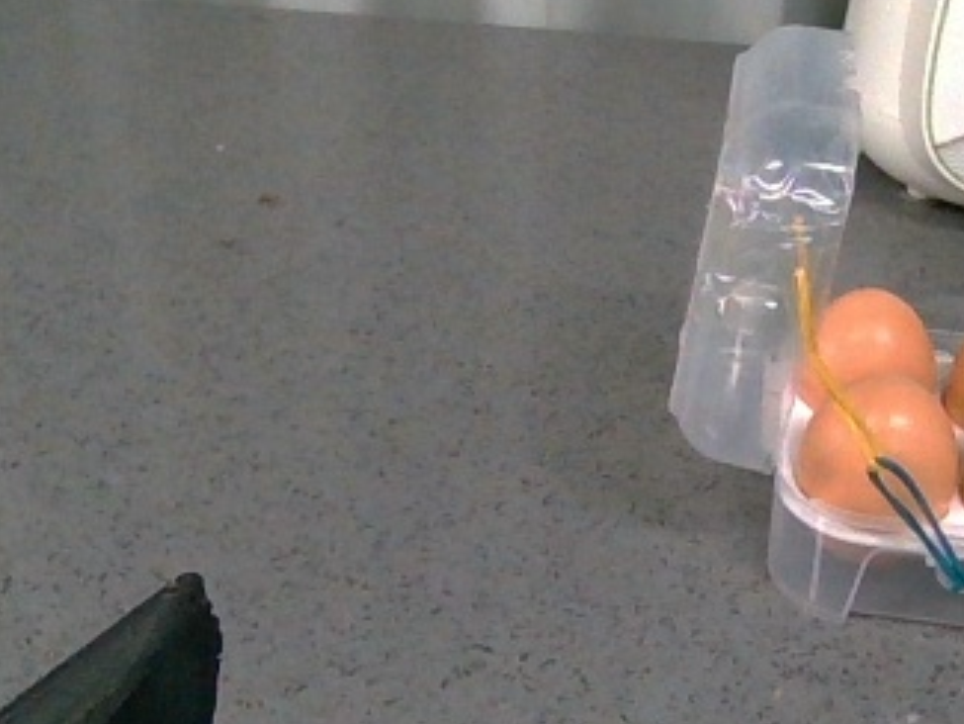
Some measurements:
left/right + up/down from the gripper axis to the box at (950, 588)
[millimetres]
84mm right; 132mm down
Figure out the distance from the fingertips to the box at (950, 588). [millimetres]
about 224mm
